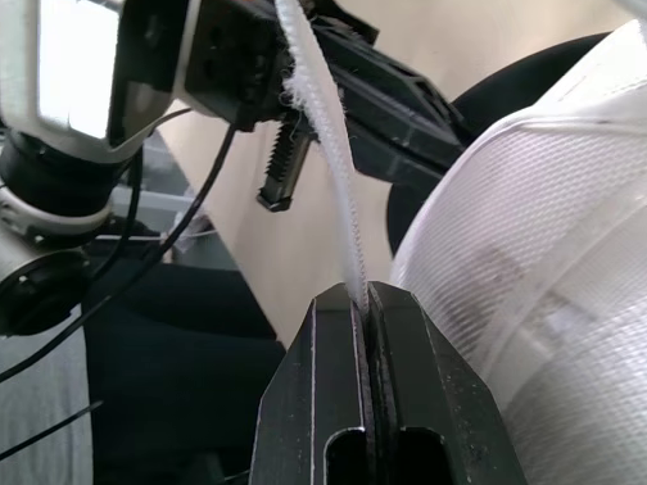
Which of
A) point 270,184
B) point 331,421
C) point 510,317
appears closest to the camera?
point 331,421

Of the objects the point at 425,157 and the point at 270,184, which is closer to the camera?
the point at 425,157

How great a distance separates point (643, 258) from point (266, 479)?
0.066 meters

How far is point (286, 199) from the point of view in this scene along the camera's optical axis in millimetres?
211

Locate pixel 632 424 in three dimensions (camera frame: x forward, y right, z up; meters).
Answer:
(0.071, 0.045, -0.027)

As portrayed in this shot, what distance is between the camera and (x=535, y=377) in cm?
8.6

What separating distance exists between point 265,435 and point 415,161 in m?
0.099

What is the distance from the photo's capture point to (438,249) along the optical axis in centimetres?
11.8

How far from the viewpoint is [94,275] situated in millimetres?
286

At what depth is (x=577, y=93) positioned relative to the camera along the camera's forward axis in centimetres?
11.4

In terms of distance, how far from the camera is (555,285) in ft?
0.291

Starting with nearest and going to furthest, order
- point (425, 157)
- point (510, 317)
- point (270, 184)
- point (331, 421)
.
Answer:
point (331, 421) → point (510, 317) → point (425, 157) → point (270, 184)

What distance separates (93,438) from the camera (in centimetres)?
55.9

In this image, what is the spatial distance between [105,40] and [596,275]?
0.116 meters

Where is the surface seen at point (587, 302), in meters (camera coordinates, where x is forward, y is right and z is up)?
(0.082, 0.044, -0.010)

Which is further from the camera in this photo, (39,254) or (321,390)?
(39,254)

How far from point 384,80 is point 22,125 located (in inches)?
3.86

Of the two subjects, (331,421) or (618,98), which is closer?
(331,421)

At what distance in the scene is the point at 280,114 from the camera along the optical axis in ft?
0.538

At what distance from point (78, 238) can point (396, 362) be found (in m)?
0.239

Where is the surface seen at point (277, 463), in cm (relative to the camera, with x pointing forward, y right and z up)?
(5.8, -0.5, -2.6)

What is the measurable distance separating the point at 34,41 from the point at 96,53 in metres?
0.015

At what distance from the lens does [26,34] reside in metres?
0.119
